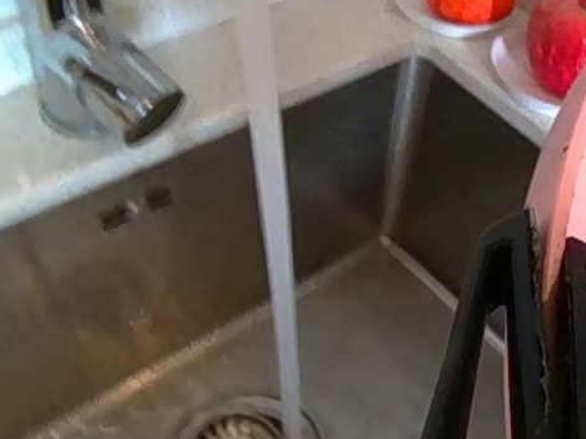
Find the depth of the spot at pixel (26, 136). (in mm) ~562 mm
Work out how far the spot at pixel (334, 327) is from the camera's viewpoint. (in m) ~0.756 m
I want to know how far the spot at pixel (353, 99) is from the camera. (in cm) ~65.8 cm
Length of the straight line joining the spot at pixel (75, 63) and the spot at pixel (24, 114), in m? ~0.122 m
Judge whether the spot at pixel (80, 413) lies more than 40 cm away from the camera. Yes
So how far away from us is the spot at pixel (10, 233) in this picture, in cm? ~53.4 cm
